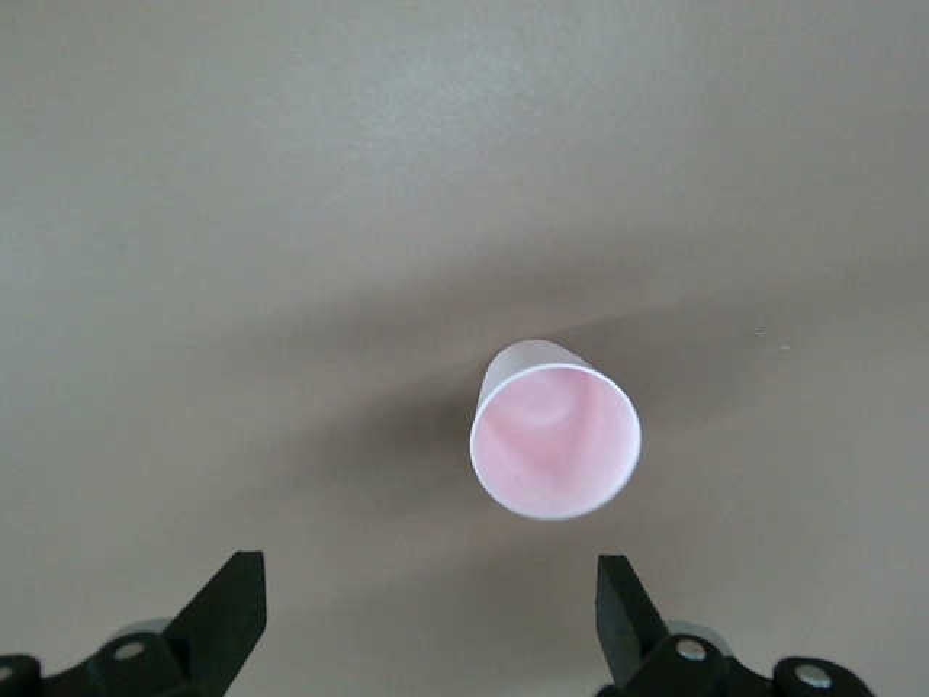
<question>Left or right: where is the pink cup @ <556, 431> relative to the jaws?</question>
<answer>right</answer>
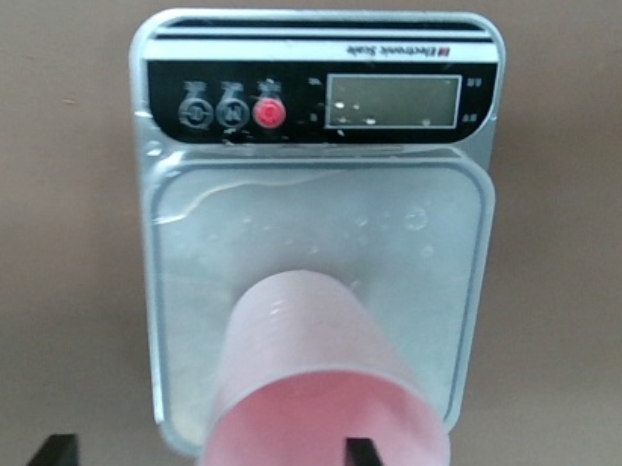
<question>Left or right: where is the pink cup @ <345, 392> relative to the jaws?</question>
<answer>right</answer>
